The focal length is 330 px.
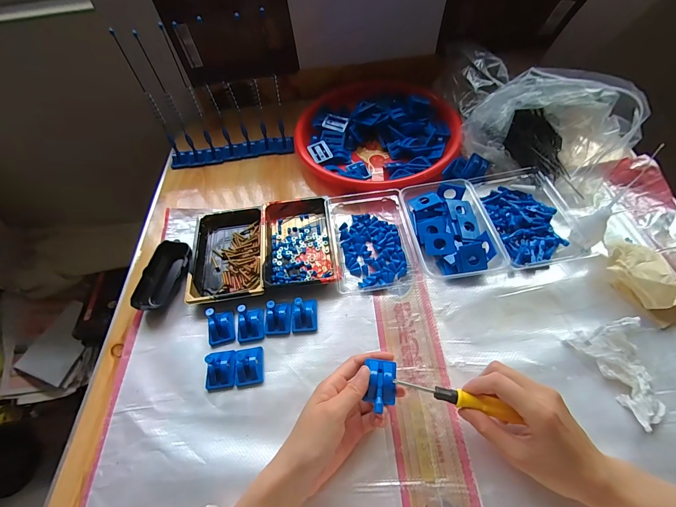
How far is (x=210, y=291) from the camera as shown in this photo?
48.5 cm

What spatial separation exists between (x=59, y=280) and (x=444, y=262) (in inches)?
41.79

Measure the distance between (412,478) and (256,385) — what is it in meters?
0.198

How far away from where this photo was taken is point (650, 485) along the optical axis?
28.6 cm

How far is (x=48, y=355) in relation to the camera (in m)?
0.919

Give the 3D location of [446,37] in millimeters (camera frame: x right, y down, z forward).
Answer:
(211, -419, 634)

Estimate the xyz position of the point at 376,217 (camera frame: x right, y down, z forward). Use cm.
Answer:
(6.2, -5.7, 52.5)

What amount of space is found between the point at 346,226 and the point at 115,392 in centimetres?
37.9

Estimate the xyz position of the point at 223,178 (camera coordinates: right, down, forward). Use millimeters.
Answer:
(-223, -147, 635)

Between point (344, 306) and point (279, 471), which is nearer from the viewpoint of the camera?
point (279, 471)

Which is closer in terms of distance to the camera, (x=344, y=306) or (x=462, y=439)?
(x=462, y=439)

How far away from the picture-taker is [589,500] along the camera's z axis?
0.286m

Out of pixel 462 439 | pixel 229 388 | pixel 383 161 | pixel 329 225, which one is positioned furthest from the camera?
pixel 383 161

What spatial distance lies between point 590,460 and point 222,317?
0.417m

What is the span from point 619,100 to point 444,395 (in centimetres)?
53.3

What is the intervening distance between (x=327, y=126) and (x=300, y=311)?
0.385m

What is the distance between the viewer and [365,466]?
34.3 centimetres

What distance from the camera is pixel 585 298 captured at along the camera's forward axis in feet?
1.387

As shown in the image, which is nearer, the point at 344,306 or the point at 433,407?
the point at 433,407

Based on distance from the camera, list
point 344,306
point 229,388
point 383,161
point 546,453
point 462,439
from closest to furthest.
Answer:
point 546,453 < point 462,439 < point 229,388 < point 344,306 < point 383,161

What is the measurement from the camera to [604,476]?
28.3 centimetres

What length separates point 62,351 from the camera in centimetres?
92.7

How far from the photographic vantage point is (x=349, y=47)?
2.288 ft
